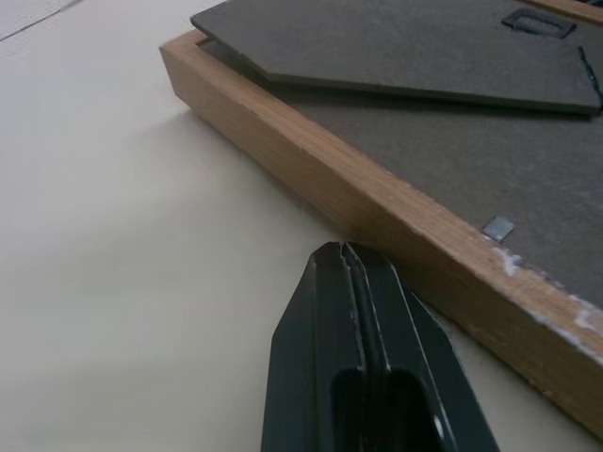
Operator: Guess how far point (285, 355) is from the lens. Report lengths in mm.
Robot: 62 mm.
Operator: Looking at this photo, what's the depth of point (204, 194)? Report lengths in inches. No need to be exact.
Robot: 5 in.
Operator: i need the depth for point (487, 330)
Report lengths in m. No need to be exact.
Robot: 0.08 m.
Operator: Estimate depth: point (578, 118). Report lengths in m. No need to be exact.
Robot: 0.10 m.
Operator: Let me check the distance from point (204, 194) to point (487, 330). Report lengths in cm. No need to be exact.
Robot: 9 cm.
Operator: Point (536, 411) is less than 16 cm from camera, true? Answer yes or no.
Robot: Yes.
